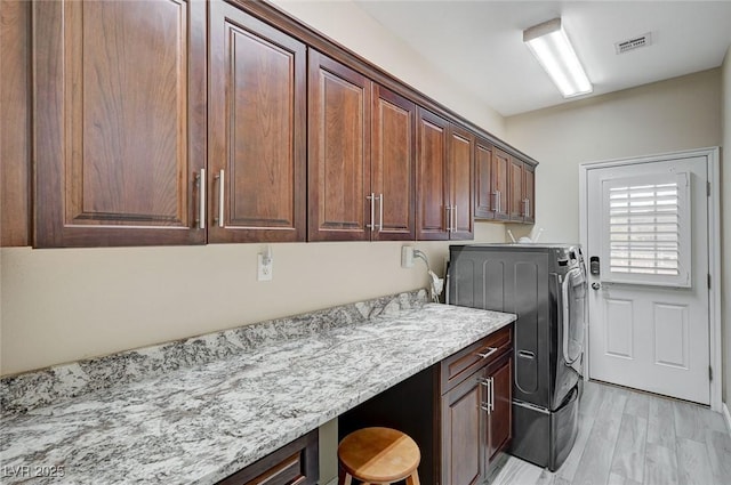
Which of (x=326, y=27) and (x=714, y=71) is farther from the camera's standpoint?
(x=714, y=71)

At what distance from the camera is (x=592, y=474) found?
6.98 feet

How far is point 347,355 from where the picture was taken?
1.52 metres

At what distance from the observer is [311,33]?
1.40 m

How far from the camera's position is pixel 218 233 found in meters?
1.11

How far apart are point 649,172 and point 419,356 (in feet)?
9.87

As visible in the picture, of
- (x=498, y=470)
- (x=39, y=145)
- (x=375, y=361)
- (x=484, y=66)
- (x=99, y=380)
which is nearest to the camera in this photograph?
(x=39, y=145)

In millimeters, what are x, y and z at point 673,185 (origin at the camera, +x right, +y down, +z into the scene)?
(2597, -482, 3035)

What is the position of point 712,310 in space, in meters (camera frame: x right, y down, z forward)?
(2.80, 0.55, 2.90)

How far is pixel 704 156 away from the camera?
9.64 feet

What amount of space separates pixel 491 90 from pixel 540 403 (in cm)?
265

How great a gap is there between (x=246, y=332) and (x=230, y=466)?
770mm

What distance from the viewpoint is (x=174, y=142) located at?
1013 mm

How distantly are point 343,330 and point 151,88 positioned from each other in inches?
53.8

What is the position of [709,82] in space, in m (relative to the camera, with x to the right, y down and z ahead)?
(2.79, -1.30, 2.91)

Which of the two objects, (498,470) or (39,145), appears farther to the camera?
(498,470)

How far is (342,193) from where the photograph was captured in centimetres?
154

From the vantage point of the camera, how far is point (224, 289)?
1.50m

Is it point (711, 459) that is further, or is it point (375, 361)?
point (711, 459)

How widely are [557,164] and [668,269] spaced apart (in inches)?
52.7

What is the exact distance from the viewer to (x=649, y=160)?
124 inches

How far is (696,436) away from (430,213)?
2476 mm

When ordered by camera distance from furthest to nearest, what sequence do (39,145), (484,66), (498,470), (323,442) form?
(484,66) > (498,470) > (323,442) > (39,145)
